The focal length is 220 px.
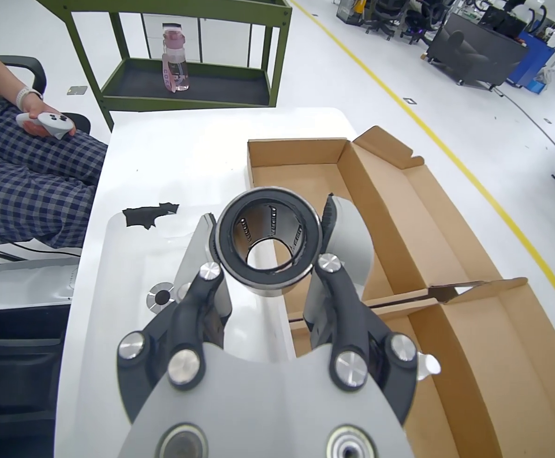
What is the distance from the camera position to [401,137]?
1697mm

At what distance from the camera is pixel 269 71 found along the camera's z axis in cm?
193.6

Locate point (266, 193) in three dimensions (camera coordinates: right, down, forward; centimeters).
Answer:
(-0.7, -1.9, 11.4)

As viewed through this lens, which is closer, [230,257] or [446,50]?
[230,257]

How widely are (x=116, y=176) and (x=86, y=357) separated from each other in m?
0.34

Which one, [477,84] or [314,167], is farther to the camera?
[477,84]

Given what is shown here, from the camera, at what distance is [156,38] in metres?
1.42

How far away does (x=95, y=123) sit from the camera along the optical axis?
49.81 inches

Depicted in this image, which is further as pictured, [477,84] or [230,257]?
[477,84]

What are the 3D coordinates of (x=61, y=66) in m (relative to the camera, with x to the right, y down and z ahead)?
(-1.764, -1.311, 1.565)

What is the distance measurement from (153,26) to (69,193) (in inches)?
66.00

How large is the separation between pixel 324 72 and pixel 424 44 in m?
2.79

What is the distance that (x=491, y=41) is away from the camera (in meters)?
2.08

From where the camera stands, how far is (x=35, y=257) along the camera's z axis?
1.786 ft

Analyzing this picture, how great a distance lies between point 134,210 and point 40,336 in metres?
0.59

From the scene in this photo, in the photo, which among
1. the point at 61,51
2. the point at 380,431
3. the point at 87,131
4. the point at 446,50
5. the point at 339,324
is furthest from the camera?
the point at 446,50

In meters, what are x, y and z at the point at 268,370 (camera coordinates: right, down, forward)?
(-0.003, 0.037, 0.060)

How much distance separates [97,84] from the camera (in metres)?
0.68

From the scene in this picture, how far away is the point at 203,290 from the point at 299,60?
2.80m

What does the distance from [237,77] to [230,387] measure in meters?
1.24

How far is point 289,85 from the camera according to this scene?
6.195ft

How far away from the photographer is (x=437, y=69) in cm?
270.3

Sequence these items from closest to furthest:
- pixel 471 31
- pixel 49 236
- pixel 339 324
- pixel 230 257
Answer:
1. pixel 339 324
2. pixel 230 257
3. pixel 49 236
4. pixel 471 31
